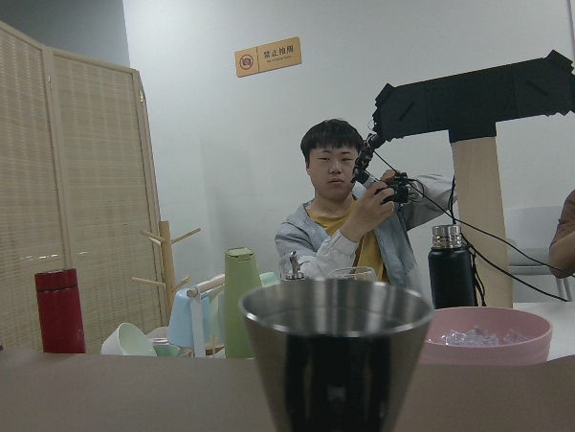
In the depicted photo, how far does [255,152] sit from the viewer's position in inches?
102.94

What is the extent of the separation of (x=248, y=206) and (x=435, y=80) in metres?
1.741

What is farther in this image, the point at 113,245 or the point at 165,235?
the point at 113,245

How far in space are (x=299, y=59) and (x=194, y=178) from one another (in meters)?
0.943

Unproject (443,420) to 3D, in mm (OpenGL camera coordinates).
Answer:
(126, -165, -359)

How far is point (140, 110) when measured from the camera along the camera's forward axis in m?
1.913

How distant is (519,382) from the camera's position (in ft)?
1.333

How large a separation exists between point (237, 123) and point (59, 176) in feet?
4.150

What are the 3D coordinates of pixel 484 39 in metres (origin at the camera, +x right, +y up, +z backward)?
(0.976, 0.873, -2.196)

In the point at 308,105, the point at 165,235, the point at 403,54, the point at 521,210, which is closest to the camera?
the point at 165,235

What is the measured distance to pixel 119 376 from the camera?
0.549 m

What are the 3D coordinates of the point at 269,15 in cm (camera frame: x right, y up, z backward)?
(-10.4, 114.2, -254.4)

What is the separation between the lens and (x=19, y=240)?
1.361m

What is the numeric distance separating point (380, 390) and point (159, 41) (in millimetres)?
2968

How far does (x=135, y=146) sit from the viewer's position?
186.9cm

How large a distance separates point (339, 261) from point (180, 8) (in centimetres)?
216.6

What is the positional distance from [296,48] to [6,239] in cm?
179.1

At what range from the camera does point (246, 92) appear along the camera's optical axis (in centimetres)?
261.5

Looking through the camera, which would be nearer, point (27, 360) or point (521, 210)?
point (27, 360)

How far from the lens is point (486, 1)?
2181 millimetres

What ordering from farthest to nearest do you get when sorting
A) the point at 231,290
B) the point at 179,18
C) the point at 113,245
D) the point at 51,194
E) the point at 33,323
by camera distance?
1. the point at 179,18
2. the point at 113,245
3. the point at 51,194
4. the point at 33,323
5. the point at 231,290

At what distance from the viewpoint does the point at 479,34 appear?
7.225 feet

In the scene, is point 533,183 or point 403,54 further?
point 403,54
